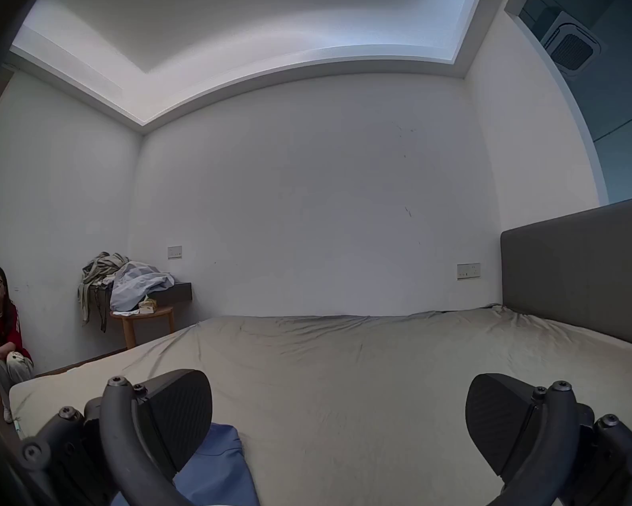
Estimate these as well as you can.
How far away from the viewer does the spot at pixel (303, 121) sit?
150 cm.

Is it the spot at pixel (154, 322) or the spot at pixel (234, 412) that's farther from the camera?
The spot at pixel (154, 322).

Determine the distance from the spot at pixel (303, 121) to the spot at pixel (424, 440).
181 cm.

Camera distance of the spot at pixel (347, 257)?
138 cm.

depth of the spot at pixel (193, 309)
160 cm.

